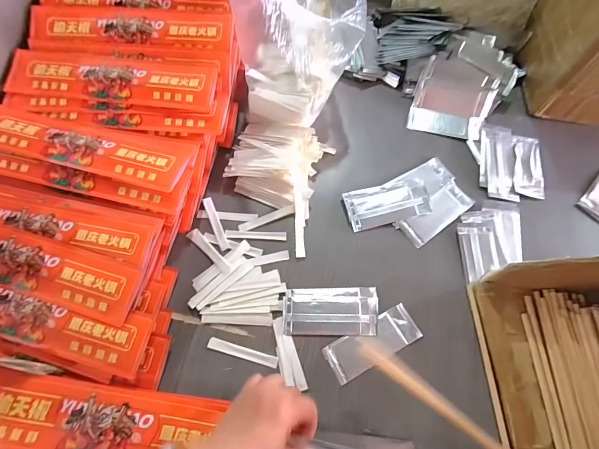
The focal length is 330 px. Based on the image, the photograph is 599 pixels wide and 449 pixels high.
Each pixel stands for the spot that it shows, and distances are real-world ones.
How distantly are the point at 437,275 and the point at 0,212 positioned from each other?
0.613 m

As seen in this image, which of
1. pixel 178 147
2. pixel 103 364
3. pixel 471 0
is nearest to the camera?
pixel 103 364

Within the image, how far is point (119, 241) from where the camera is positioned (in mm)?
423

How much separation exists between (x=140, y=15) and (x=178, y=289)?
1.410 feet

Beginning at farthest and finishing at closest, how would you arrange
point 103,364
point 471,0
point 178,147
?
point 471,0, point 178,147, point 103,364

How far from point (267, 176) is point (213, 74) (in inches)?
6.60

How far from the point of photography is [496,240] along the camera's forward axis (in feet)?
1.594

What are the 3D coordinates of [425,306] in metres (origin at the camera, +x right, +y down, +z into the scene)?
(0.173, 0.113, 0.454)

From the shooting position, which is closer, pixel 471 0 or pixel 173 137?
pixel 173 137

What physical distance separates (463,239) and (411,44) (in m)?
0.359

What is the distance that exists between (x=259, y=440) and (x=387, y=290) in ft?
0.809

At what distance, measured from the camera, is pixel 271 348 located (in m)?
0.426

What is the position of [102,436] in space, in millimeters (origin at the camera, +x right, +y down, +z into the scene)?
(-210, 225, 354)

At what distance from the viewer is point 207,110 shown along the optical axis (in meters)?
0.474

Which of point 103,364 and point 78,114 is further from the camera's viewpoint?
point 78,114

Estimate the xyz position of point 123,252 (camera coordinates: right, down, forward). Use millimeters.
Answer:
(-224, 36, 419)

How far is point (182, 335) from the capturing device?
433mm

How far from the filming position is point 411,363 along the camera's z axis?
0.421 metres

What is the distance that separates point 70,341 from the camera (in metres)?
0.401

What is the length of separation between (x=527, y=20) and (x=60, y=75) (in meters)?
0.828

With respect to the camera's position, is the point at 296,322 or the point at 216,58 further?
the point at 216,58

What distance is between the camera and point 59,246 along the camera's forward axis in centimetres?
42.6

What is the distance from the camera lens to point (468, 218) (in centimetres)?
49.8
